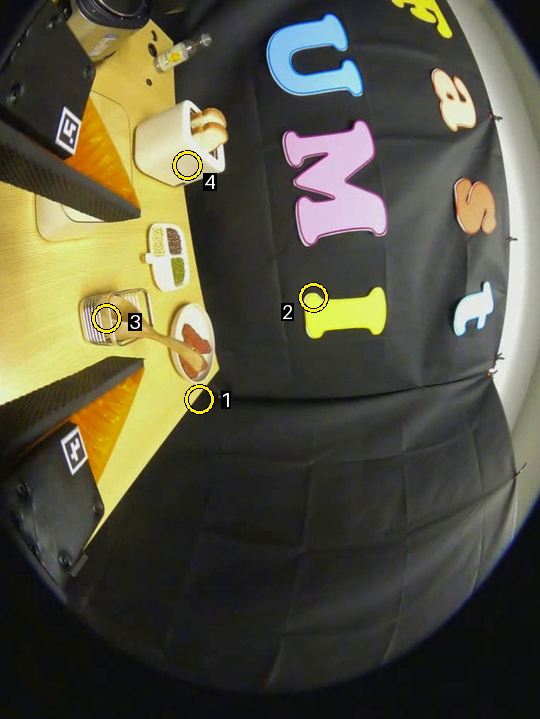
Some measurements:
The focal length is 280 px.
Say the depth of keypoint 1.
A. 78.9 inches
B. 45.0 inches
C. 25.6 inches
B
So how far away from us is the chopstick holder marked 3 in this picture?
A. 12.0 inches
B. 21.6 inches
A
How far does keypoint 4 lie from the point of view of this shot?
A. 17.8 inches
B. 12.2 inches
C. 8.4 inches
A
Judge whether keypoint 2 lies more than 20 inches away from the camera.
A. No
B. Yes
B
